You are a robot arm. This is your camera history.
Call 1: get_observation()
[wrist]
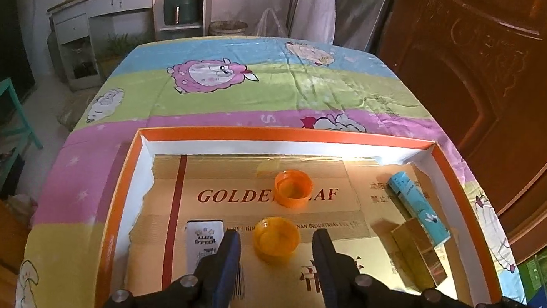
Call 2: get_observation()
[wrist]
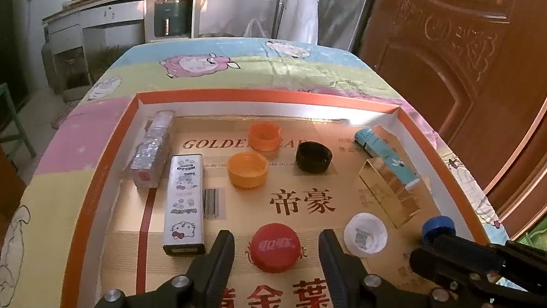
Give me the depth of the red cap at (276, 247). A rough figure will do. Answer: 13 cm
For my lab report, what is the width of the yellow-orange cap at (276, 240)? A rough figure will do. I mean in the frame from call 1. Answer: 3 cm
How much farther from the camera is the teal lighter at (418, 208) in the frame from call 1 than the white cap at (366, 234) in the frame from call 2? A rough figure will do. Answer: 3 cm
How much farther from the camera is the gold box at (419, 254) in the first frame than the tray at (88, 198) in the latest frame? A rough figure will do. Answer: 3 cm
